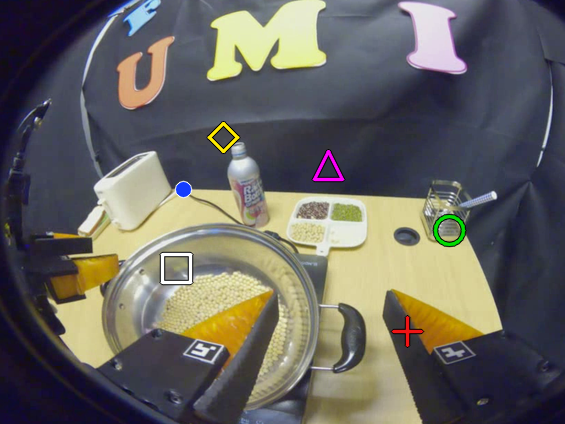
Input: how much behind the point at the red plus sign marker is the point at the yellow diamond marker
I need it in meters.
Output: Approx. 0.579 m.
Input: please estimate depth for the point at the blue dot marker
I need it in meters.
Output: Approx. 0.707 m.
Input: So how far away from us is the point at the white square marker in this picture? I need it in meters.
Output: Approx. 0.297 m.
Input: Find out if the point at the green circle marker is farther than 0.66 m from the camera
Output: Nope.
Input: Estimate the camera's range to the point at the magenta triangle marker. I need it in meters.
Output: Approx. 0.626 m.
